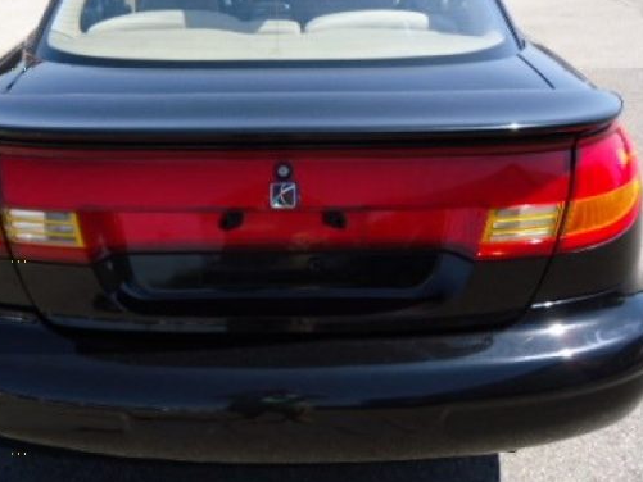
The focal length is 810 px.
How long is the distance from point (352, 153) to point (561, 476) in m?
1.33

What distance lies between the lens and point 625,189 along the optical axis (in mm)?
1952

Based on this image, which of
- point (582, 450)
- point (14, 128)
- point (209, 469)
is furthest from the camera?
point (582, 450)

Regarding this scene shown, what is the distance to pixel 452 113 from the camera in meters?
1.75

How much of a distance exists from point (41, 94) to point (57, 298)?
1.60ft

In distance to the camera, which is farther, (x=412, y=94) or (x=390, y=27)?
(x=390, y=27)

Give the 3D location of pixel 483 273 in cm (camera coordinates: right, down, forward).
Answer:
(36, 7, 183)

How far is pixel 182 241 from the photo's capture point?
1.76 meters

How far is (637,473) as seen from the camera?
249cm

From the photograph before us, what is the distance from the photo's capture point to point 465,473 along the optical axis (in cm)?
248

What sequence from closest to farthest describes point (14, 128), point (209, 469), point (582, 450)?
1. point (14, 128)
2. point (209, 469)
3. point (582, 450)

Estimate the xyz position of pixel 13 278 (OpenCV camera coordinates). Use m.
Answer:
(-0.70, 0.09, 1.80)

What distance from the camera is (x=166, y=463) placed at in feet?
6.11

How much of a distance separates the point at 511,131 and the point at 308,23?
3.22 ft

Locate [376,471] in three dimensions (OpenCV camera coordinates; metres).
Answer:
(0.16, 0.69, 2.46)

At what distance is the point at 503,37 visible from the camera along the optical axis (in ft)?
7.87

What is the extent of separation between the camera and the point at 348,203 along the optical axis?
68.4 inches

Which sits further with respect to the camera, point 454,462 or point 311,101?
point 454,462

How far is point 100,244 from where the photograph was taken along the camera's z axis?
5.79 ft

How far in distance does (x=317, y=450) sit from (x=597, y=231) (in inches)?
32.0

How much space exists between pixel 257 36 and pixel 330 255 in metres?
0.88

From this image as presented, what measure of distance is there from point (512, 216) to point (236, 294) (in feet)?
2.08

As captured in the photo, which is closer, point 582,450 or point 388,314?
point 388,314
